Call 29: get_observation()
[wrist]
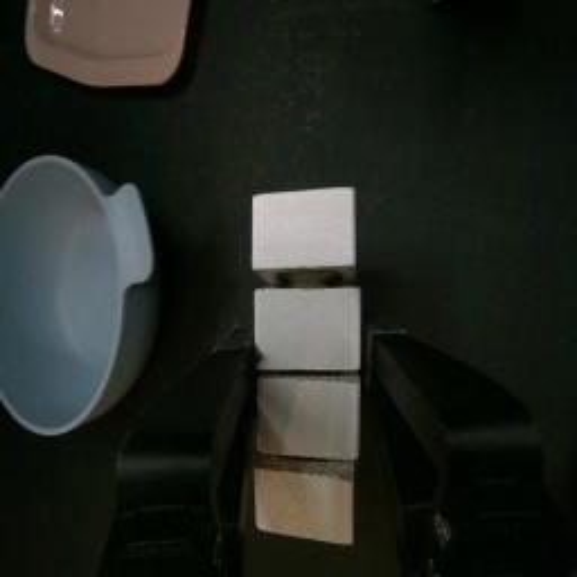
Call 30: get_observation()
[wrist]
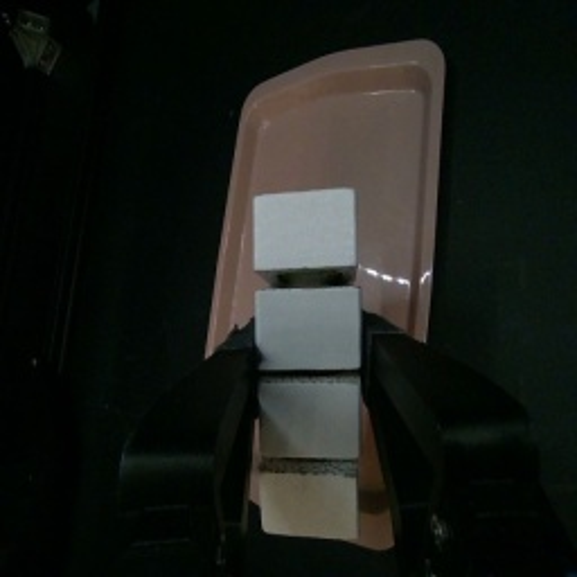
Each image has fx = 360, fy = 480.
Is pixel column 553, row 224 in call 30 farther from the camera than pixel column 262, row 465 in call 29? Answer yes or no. yes
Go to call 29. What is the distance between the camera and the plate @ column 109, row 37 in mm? 242 mm
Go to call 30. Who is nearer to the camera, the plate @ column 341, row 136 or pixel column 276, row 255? pixel column 276, row 255
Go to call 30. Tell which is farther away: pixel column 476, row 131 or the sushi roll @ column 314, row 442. pixel column 476, row 131
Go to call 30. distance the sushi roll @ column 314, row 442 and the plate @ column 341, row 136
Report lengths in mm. 159 mm
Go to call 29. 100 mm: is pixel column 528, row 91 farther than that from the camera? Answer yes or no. yes
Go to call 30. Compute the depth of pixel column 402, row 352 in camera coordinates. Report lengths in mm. 104 mm
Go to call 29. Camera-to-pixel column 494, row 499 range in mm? 71 mm
